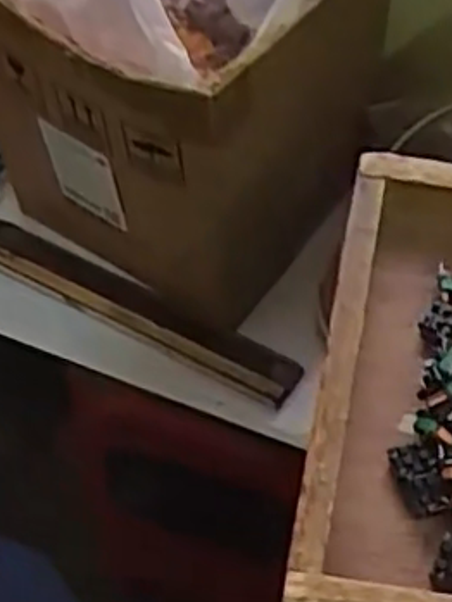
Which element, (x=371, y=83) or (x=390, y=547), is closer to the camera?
(x=390, y=547)

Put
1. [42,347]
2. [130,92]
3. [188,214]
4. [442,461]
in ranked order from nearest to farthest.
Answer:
[442,461], [130,92], [188,214], [42,347]

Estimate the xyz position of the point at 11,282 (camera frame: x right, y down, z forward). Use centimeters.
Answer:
(-16.9, -1.4, 81.7)

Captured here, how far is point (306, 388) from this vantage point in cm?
74.5

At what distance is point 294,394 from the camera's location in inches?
28.85

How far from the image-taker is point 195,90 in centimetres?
58.8

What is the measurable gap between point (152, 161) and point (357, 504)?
293 millimetres

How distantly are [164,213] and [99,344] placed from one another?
14.8 centimetres

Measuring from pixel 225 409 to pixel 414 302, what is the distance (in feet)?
0.897

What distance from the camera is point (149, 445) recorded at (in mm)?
803

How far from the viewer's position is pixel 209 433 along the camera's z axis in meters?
0.760

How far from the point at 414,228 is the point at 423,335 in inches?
2.54

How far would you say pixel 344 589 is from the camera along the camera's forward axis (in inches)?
15.03

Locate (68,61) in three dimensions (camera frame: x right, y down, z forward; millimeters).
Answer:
(-92, -141, 621)

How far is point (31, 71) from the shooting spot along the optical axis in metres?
0.661

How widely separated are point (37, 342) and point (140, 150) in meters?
0.216

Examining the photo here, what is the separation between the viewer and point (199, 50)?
655 millimetres

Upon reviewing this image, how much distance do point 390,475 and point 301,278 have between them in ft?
1.211

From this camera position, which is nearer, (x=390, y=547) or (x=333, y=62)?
(x=390, y=547)

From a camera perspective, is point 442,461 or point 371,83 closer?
point 442,461

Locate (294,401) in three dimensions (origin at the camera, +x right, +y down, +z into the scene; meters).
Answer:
(0.050, 0.074, 0.733)

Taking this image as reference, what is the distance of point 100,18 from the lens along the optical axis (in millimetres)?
625

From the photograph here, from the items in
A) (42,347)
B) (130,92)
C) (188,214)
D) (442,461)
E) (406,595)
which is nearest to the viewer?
(406,595)
